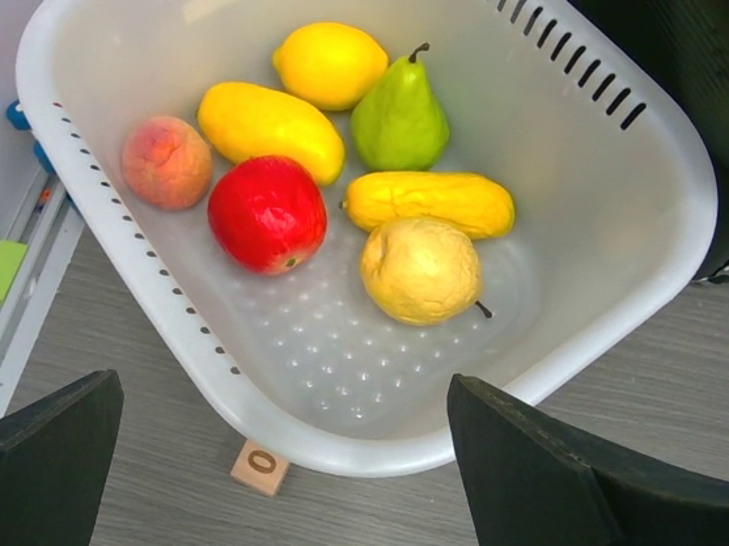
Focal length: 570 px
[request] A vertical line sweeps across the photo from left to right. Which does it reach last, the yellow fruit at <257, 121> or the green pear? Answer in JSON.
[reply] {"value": "the green pear"}
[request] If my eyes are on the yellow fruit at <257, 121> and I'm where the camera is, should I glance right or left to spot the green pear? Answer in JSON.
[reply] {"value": "right"}
